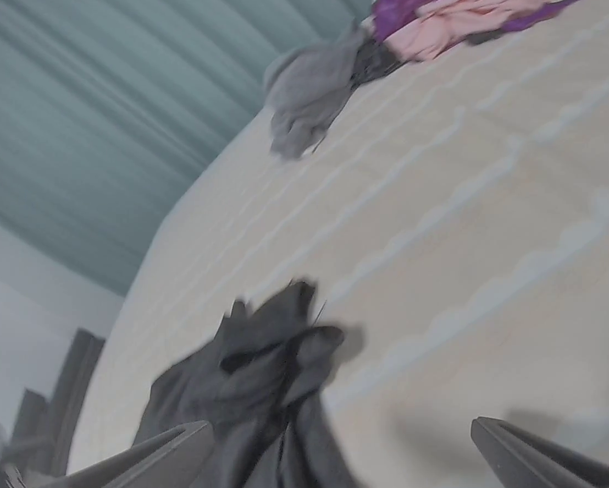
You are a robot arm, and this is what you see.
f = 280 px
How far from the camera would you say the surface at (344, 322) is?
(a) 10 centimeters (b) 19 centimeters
b

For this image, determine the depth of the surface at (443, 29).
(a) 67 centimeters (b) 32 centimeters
b

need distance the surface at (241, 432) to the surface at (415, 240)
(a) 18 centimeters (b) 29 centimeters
a

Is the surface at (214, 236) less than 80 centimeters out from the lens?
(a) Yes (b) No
a

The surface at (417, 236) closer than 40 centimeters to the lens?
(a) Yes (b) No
a

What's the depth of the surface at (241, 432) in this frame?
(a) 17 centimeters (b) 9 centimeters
a

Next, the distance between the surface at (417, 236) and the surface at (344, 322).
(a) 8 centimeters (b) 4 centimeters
a

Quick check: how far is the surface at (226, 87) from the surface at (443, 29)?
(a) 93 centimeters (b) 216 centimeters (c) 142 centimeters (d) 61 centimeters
c

